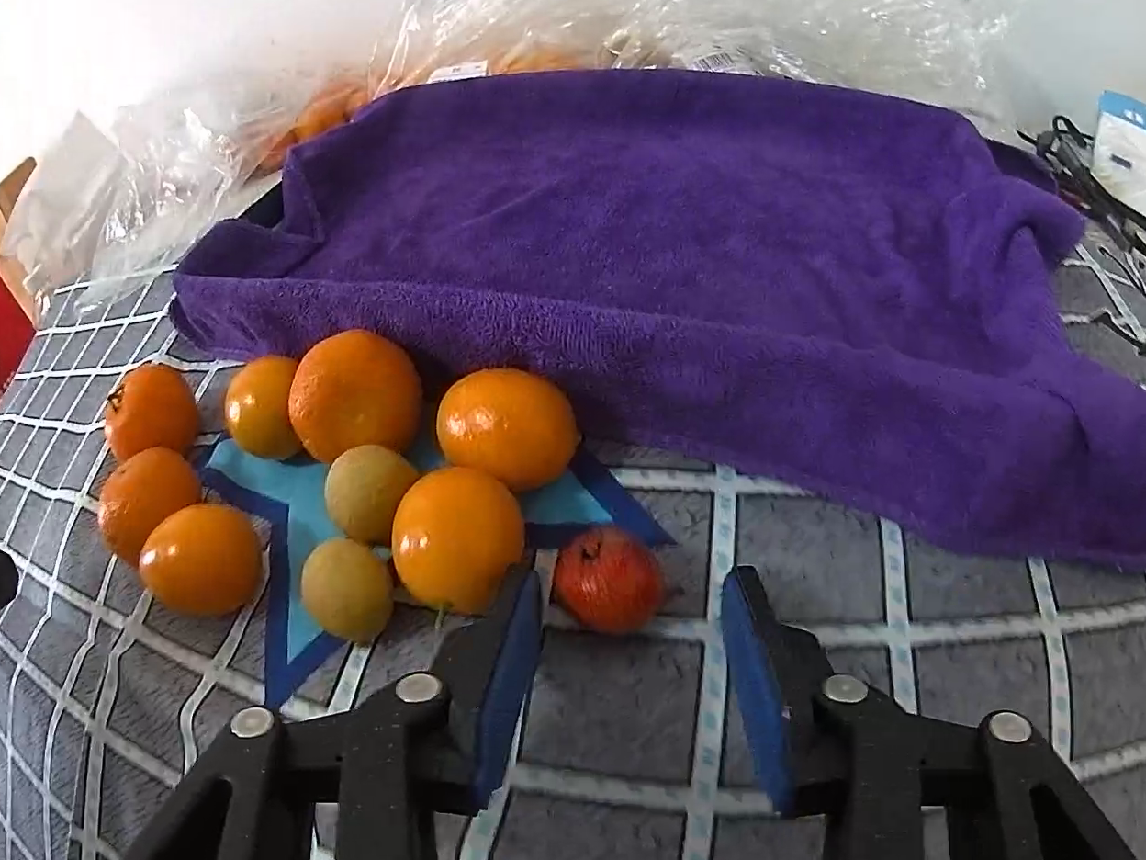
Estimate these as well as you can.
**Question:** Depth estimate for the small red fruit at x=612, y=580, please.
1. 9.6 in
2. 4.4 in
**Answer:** 2.

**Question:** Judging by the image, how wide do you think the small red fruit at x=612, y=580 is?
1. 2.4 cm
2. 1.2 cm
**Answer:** 1.

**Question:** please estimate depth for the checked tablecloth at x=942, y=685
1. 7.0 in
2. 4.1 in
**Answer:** 2.

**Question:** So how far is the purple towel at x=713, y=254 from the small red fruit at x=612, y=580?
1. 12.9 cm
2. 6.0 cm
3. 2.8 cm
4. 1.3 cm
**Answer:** 1.

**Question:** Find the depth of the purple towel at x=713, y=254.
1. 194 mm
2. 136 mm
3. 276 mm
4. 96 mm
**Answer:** 1.

